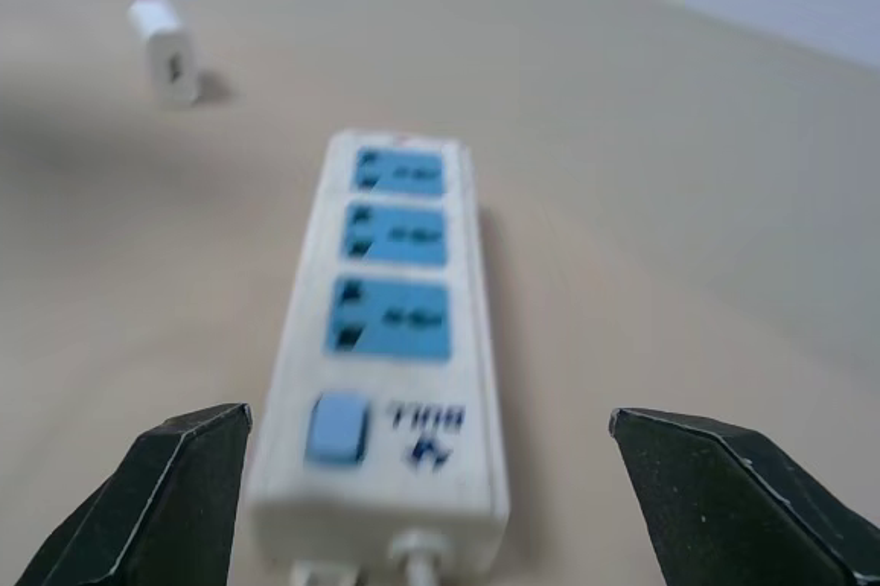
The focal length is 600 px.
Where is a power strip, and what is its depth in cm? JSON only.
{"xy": [378, 466], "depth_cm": 13.8}
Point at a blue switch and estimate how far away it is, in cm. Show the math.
Pixel: (340, 416)
Endpoints: (310, 424), (366, 431)
Span in pixels = sqrt((366 - 310)^2 + (431 - 424)^2) = 56 px
Actual span ≈ 1.3 cm
Depth = focal length * actual span / span in pixels = 600 * 1.3 / 56 = 13.9 cm
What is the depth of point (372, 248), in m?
0.194
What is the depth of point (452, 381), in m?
0.158
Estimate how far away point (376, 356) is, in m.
0.161
